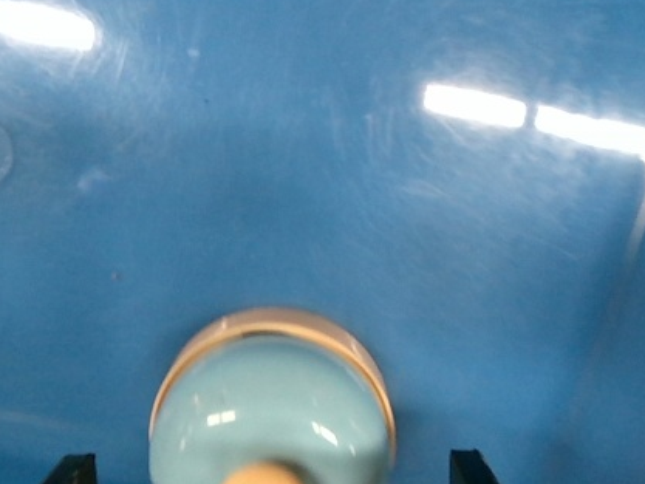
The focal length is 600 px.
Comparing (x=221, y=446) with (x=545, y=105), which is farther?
(x=545, y=105)

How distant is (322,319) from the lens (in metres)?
0.161

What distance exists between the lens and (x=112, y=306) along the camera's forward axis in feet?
0.530

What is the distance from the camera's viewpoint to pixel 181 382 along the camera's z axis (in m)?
0.138

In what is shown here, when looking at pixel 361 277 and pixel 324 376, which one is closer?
pixel 324 376

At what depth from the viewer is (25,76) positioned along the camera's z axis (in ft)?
0.495

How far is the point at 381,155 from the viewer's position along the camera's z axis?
0.509 ft

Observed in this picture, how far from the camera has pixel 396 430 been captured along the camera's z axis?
0.168 m

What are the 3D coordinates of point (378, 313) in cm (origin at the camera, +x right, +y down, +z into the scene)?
(1.5, 1.9, 16.2)

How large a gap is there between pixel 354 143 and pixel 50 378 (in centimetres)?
10.6

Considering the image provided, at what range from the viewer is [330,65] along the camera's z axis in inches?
5.95

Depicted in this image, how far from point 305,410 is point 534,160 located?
0.284ft

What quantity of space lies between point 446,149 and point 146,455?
0.119 m

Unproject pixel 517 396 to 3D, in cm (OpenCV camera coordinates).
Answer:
(5.4, 4.3, 16.7)

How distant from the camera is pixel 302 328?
5.95 inches

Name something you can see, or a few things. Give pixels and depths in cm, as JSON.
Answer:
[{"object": "bell", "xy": [271, 444], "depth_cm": 12.6}]

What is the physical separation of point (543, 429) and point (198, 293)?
104mm
